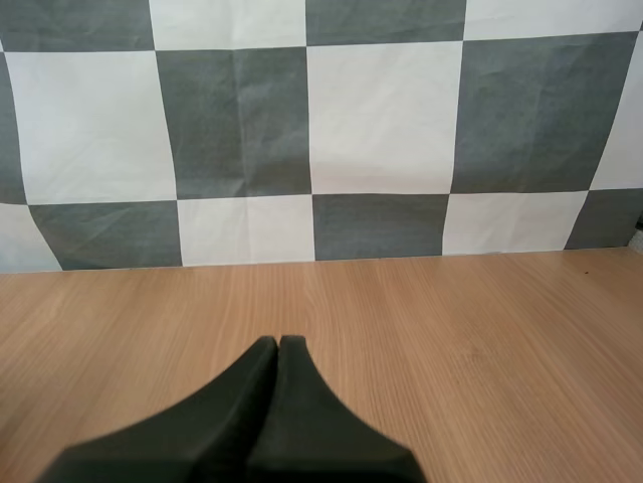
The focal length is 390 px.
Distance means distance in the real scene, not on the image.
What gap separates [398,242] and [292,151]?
0.530 feet

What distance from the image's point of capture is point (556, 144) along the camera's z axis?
1.348ft

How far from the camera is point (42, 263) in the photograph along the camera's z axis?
1.478 ft

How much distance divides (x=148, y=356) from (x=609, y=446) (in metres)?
0.342

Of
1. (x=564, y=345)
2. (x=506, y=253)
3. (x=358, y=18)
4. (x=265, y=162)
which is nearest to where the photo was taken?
(x=564, y=345)

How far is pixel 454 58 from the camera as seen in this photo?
15.17 inches

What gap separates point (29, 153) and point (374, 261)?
0.395m

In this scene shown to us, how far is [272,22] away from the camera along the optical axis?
1.250 ft

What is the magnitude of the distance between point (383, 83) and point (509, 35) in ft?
0.418

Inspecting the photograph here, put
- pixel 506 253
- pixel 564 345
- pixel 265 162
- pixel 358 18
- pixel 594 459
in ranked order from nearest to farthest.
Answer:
pixel 594 459 → pixel 564 345 → pixel 358 18 → pixel 265 162 → pixel 506 253

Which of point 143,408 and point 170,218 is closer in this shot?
point 143,408

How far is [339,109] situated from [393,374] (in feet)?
0.881

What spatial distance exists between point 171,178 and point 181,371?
8.80 inches

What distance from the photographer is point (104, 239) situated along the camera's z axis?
0.444 meters

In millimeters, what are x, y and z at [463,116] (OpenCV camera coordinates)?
(146, -135, 405)

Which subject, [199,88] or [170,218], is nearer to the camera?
[199,88]

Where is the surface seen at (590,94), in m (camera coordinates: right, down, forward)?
(0.269, -0.153, 0.389)

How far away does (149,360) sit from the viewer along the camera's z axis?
31.6 cm

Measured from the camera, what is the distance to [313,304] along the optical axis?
1.254 ft

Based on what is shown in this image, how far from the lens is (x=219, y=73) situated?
399mm

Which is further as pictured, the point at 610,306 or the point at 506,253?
the point at 506,253

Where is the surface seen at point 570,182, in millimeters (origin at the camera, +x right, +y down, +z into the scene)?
(274, -70, 430)

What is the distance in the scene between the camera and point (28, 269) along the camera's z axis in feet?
1.493
